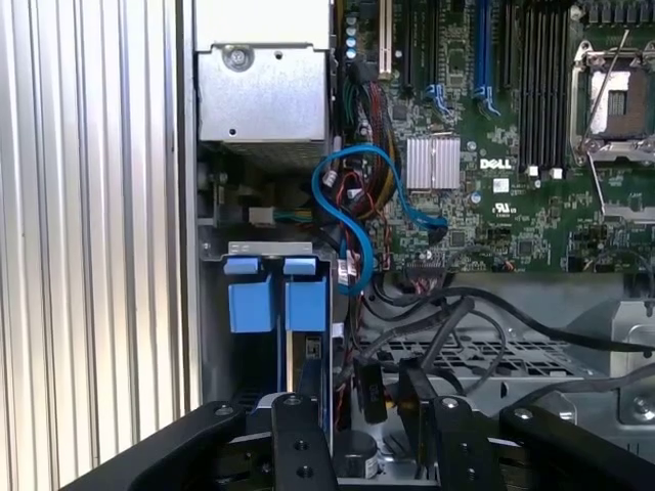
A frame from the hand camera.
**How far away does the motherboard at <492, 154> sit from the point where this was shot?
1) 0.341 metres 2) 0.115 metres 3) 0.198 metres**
1)

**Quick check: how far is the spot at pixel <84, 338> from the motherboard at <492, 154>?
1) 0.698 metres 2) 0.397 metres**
2)

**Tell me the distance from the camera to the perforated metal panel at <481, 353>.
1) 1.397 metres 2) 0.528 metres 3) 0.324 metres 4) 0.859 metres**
3)

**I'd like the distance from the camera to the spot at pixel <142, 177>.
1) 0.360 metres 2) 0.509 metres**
1)

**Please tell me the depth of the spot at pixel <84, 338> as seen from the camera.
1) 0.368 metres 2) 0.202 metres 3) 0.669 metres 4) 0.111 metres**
1)

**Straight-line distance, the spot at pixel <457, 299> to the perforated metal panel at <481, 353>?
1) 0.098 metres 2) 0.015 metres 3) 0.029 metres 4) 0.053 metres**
4)

